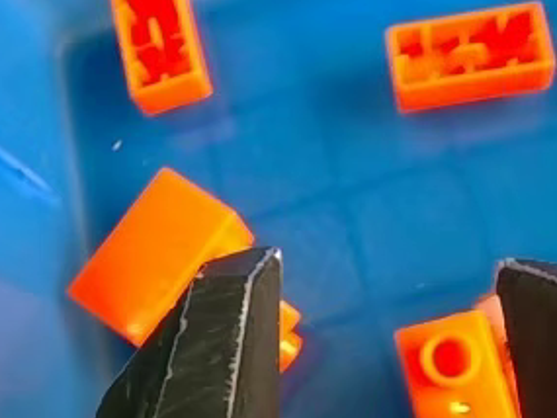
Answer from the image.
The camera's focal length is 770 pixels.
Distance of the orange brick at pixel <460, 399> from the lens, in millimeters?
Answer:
134 millimeters
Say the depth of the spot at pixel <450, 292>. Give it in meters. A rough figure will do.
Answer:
0.17 meters
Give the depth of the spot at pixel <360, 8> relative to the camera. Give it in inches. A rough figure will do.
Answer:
8 inches
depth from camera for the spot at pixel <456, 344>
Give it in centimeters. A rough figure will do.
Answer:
14 centimeters
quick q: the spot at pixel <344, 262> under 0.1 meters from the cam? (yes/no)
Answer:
No
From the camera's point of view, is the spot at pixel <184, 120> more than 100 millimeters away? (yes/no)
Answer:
Yes
